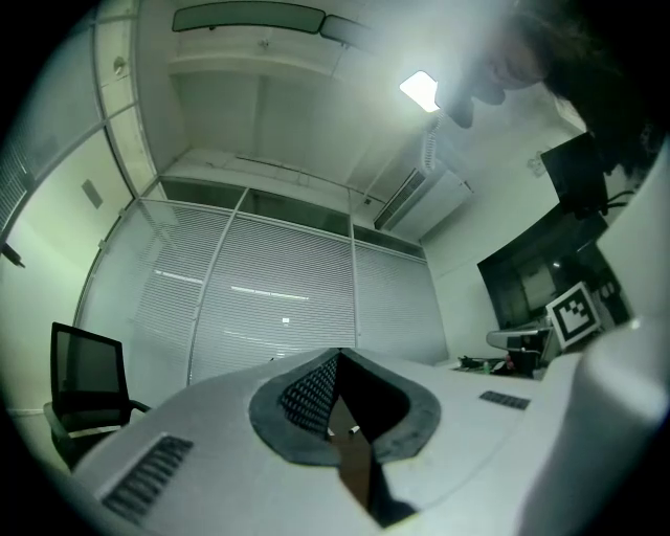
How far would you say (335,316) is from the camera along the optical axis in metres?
1.354

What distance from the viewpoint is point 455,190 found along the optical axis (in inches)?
59.15

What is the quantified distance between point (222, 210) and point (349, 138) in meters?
1.765

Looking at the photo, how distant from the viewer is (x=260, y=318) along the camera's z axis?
1.105 m

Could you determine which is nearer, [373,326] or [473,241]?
[373,326]

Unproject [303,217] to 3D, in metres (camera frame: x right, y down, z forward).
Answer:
(-0.406, -0.596, 1.746)

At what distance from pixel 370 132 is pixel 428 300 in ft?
7.621

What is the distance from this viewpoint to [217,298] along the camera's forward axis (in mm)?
1031

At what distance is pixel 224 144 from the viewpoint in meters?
1.638

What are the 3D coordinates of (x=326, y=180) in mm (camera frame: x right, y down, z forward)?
(-187, -1354, 2229)

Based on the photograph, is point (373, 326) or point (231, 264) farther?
point (373, 326)

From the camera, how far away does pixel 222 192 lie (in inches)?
58.48

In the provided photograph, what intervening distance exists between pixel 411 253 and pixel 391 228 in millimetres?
493

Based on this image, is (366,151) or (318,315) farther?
(366,151)

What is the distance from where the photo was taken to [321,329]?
1259 millimetres

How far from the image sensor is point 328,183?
7.245 ft

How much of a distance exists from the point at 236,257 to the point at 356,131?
6.646ft
